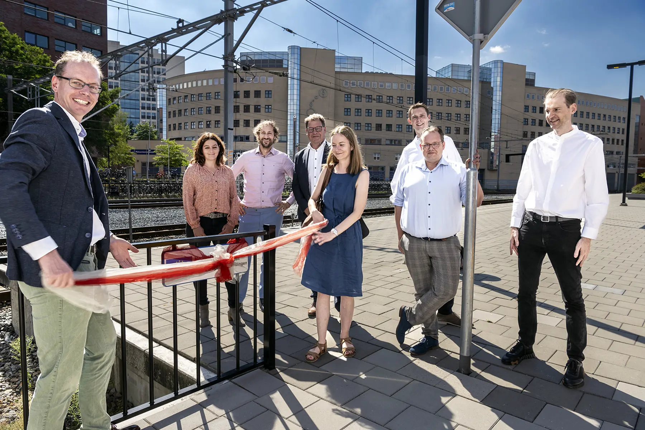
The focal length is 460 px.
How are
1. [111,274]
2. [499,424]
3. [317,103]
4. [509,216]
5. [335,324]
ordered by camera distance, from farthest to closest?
1. [317,103]
2. [509,216]
3. [335,324]
4. [499,424]
5. [111,274]

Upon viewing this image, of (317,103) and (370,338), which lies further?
(317,103)

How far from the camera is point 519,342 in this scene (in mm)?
3773

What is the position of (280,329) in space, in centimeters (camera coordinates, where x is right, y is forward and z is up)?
(-41, 450, -113)

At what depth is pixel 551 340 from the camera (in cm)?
422

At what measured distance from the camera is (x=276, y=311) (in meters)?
5.05

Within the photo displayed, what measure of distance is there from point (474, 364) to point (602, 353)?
119cm

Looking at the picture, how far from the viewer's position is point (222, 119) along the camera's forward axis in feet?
253

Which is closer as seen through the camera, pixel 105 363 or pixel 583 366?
pixel 105 363

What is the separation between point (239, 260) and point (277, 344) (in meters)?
1.26

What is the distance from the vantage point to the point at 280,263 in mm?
7812

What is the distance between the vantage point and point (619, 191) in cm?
6525

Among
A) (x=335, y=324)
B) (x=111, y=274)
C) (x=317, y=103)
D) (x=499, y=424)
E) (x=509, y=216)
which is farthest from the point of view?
(x=317, y=103)

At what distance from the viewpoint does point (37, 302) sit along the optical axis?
2.12 metres

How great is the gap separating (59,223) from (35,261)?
20cm

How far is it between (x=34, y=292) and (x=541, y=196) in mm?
3304

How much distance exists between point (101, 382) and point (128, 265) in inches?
26.0

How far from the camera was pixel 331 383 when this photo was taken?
3361 millimetres

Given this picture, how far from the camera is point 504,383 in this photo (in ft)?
11.1

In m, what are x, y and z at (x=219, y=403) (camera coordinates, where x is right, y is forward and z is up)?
(-0.69, 3.05, -1.26)

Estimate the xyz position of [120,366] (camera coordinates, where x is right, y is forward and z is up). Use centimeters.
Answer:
(-191, 433, -144)

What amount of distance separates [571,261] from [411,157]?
1992mm

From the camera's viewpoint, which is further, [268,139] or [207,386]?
[268,139]
